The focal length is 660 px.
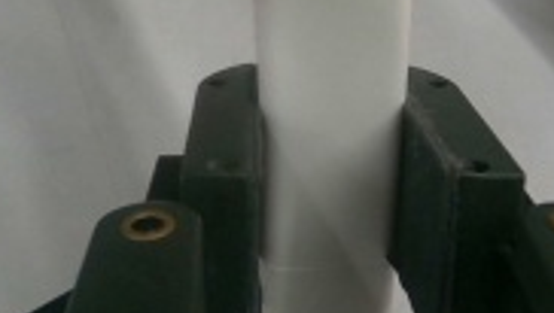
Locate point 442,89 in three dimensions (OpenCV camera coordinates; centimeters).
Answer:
(2.4, -1.0, 9.7)

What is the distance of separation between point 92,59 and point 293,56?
0.413 ft

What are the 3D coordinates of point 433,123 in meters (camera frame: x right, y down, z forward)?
(0.020, -0.004, 0.086)

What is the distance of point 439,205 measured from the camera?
7.8 cm

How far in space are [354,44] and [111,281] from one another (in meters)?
0.04

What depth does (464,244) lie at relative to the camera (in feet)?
0.25

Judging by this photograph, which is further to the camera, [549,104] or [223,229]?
[549,104]

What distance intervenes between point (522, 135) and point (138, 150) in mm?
113

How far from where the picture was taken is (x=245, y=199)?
7.3cm

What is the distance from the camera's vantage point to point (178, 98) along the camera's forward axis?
0.624 ft

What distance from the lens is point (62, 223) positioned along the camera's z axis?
164 millimetres

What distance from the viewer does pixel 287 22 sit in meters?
0.08

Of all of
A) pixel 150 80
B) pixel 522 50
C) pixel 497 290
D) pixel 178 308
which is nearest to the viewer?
pixel 178 308

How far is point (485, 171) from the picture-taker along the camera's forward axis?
3.00 inches

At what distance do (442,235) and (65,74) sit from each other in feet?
0.47

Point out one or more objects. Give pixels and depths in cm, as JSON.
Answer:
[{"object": "white tube", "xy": [336, 25], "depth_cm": 8.1}]

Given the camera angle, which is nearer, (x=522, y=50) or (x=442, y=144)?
(x=442, y=144)

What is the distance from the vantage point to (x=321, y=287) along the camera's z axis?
9.9 centimetres
